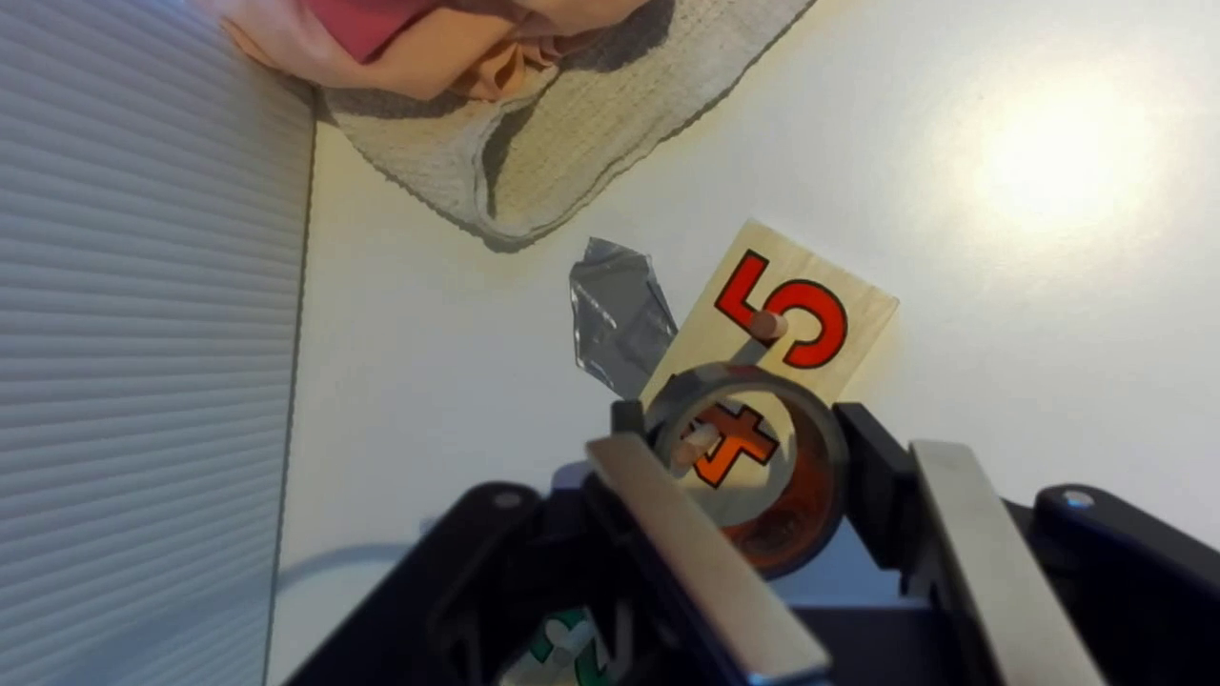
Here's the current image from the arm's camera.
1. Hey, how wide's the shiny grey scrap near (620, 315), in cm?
4.3 centimetres.
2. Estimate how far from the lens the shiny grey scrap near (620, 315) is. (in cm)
24.8 centimetres.
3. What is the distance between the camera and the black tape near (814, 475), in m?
0.164 metres.
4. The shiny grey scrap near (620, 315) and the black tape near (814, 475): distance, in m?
0.104 metres.
